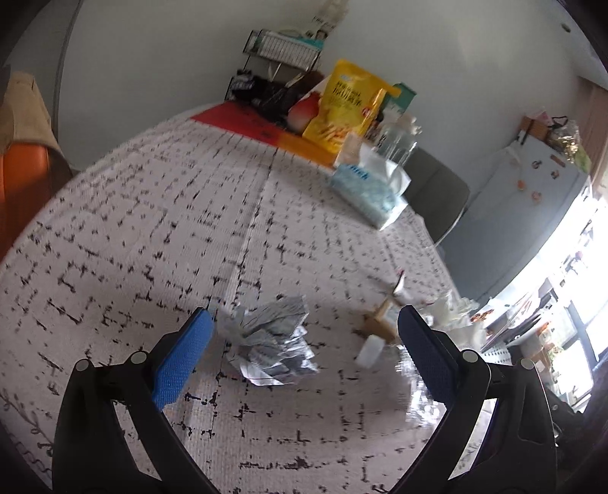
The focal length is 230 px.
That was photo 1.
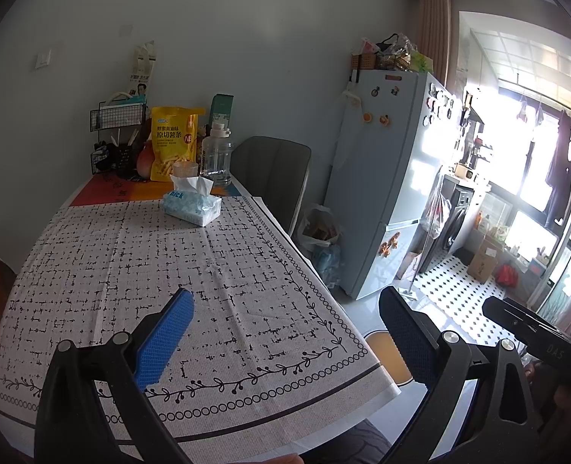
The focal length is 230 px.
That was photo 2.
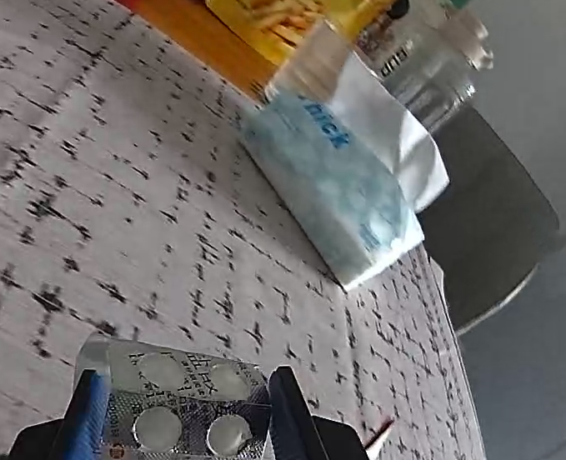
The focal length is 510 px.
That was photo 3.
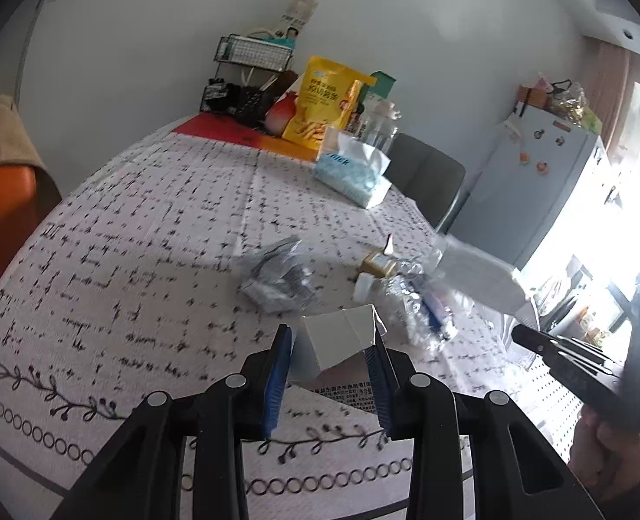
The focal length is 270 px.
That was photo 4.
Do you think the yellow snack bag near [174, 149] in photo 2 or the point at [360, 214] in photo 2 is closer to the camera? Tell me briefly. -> The yellow snack bag near [174, 149] in photo 2 is nearer.
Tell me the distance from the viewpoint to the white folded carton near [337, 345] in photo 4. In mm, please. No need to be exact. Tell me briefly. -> 105 mm or so.
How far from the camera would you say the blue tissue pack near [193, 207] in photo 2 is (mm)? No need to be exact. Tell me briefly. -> 551 mm.
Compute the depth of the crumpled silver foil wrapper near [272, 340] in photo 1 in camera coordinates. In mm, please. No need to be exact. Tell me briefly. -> About 126 mm from the camera.
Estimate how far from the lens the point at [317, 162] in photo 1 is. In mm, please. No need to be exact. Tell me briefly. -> It's about 548 mm away.
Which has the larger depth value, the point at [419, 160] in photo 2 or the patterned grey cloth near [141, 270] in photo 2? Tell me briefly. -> The point at [419, 160] in photo 2 is the farther one.
